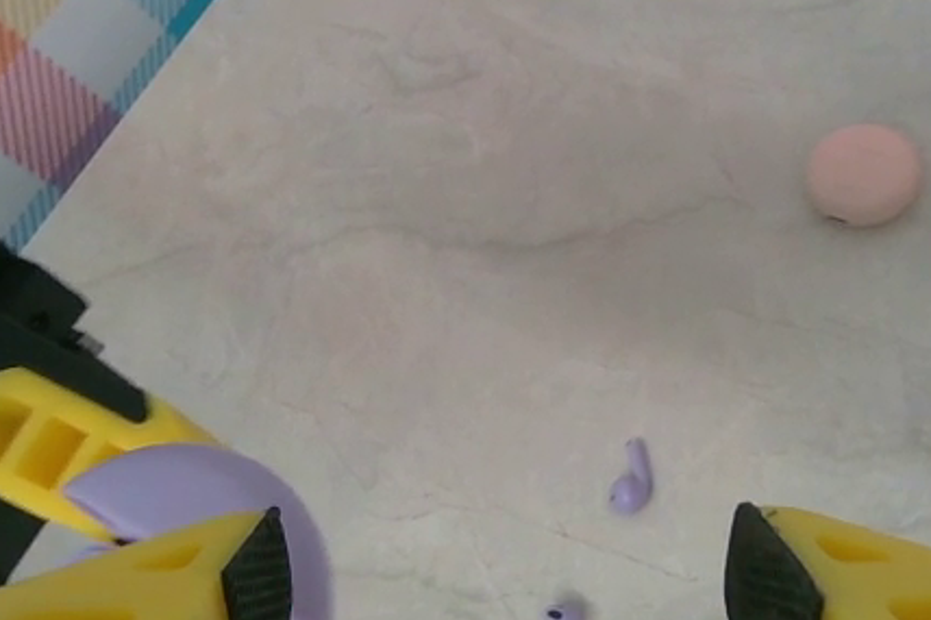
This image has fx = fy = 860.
Prompt: With y measured upward from the image's bottom edge, which of the pink disc or the purple earbud seen at (629, 494) comes first when sorting by y descending?
Response: The pink disc

Prompt: Between the pink disc and the image centre, which has the larger pixel x-coordinate, the object or the centre?
Response: The object

Prompt: Looking at the front of a transparency of this image, is the purple earbud seen at (629, 494) on the right or left of the pink disc?
Response: Left

Prompt: Viewed upside down, would the purple earbud seen at (629, 494) look higher in the photo than the pink disc?
Response: Yes

Prompt: If the camera were level and pointing due south, would the purple earbud seen at (629, 494) be toward the east or west?
Response: West

